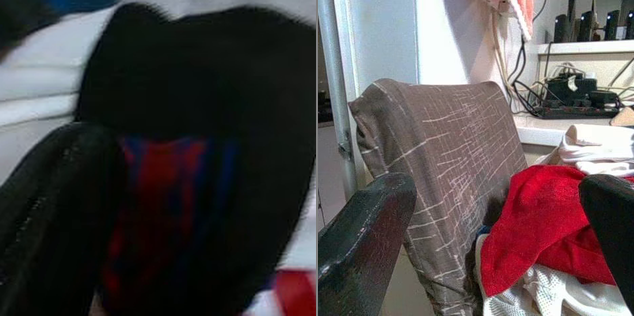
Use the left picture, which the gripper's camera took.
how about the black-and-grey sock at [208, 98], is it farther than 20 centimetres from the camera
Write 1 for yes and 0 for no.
0
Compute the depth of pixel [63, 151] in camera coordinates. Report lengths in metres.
It's roughly 0.088 metres from the lens.
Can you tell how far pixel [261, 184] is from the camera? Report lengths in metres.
About 0.119 metres from the camera.
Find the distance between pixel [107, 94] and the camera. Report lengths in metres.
I'd estimate 0.147 metres.
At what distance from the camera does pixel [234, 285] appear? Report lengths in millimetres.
117 millimetres.
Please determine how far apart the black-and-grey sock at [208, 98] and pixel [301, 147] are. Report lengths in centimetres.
Straight line: 2.5 centimetres.
